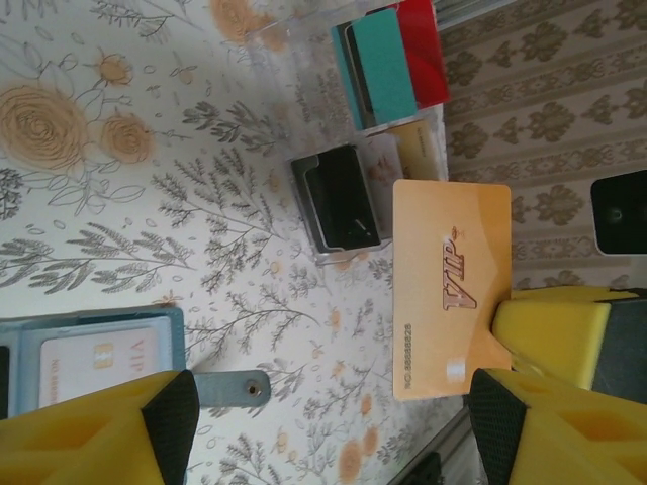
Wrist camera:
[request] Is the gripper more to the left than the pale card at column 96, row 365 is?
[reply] No.
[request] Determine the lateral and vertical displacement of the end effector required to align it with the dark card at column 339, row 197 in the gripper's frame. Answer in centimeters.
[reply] Right: 0.7 cm / down: 3.8 cm.
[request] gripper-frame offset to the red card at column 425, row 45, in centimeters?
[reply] Right: 7.9 cm / up: 7.8 cm / forward: 29.8 cm.
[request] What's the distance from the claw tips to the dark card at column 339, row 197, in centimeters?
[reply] 24.8 cm.
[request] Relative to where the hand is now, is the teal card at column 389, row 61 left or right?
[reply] Right.
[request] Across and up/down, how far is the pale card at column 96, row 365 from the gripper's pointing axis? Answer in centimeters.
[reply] Left: 11.3 cm / down: 6.3 cm.
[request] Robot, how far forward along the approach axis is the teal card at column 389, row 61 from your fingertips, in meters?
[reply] 0.284 m.
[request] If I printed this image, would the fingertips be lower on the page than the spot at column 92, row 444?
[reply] No.
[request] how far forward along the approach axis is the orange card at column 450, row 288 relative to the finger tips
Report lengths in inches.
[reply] 2.5 in.
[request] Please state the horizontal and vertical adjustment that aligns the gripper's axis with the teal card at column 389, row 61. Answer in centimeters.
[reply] Right: 4.8 cm / up: 6.6 cm.
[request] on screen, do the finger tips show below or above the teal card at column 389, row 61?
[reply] Below.
